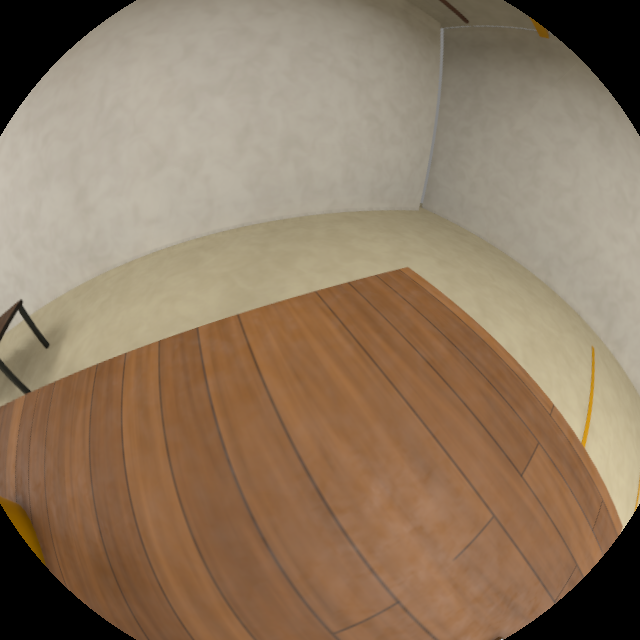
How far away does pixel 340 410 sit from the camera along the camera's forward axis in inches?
13.26

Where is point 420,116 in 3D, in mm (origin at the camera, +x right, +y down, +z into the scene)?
(2010, -4070, 2784)

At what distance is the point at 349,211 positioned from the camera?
12.311 ft

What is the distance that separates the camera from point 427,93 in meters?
2.401

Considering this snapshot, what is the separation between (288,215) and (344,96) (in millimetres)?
2266

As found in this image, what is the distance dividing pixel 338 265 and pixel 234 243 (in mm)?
1397

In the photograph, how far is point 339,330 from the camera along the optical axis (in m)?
0.466

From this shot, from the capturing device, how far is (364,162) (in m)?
3.168

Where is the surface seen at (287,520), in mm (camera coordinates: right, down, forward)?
(-43, 265, 207)

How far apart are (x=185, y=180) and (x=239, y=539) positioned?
3352mm

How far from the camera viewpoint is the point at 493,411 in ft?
1.049

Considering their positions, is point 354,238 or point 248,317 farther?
point 354,238

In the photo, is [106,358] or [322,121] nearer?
[106,358]

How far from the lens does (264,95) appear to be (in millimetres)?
1799

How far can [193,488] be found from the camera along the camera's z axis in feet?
0.721

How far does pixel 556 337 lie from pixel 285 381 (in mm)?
3211

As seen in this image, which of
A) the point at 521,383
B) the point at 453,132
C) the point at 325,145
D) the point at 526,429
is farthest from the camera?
the point at 453,132

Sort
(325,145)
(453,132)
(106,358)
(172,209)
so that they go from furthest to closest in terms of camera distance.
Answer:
1. (453,132)
2. (325,145)
3. (172,209)
4. (106,358)

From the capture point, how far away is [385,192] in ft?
12.443

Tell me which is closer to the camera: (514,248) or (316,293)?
(316,293)

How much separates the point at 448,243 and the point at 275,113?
3.297m

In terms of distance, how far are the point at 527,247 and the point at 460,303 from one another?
3016mm

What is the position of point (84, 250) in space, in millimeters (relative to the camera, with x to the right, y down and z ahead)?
(-3385, -999, 1778)
